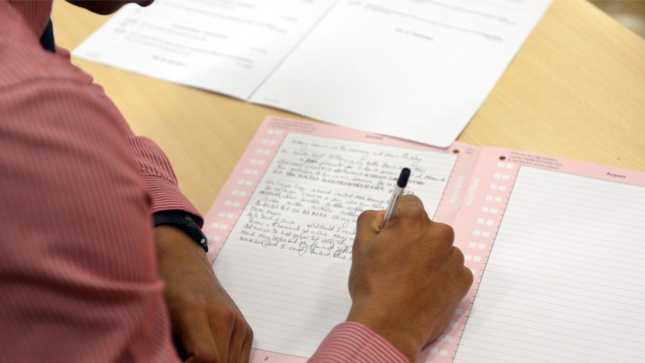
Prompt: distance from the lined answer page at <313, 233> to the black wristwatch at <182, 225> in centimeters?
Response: 12.2 centimeters

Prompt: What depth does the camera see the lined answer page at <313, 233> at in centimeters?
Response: 101.1 centimeters

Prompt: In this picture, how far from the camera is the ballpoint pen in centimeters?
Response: 91.3 centimeters

